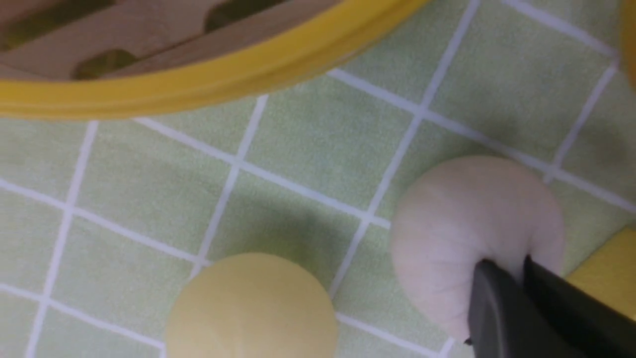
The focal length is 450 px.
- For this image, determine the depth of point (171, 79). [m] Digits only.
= 0.083
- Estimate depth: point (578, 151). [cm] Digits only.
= 14.6
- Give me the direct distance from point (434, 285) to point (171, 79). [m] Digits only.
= 0.080
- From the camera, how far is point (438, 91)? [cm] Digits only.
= 14.3
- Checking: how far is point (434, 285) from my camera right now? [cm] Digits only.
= 11.8
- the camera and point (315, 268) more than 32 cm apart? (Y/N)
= N
